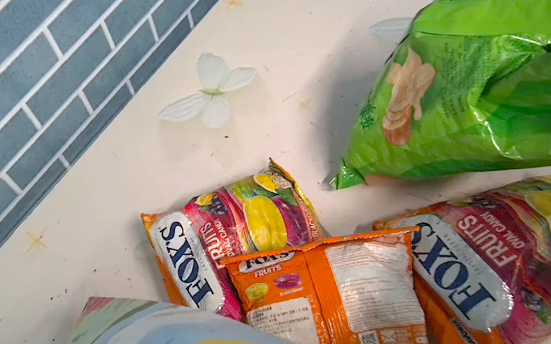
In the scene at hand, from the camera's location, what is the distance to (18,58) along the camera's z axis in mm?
390

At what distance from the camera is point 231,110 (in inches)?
19.48

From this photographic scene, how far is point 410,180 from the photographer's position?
42.4 cm

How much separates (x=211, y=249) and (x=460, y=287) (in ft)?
0.556

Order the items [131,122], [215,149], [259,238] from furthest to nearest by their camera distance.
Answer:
[131,122] → [215,149] → [259,238]

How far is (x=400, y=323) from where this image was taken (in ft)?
0.988

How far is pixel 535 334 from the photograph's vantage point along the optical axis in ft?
1.013

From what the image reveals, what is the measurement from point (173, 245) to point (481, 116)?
229 mm

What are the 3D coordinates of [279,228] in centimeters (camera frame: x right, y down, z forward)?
(-0.1, 4.5, 36.6)

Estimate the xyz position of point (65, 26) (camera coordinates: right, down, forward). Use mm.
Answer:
(-220, -143, 428)

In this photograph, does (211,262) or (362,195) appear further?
(362,195)

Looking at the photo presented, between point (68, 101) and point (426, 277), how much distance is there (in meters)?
0.390

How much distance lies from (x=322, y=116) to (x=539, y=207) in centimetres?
20.2

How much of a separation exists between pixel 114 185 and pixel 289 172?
18.7 cm

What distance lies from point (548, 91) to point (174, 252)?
258mm

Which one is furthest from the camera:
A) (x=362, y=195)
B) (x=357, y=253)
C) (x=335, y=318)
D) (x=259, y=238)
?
(x=362, y=195)

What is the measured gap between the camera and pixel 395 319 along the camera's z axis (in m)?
0.302

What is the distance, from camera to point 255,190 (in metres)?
0.385

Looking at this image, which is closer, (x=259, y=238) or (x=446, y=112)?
(x=446, y=112)

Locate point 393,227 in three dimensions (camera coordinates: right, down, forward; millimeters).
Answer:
(83, 43, 364)

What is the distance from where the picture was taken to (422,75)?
0.355 m

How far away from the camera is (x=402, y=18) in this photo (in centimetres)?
54.0

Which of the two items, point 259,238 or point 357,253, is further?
point 259,238
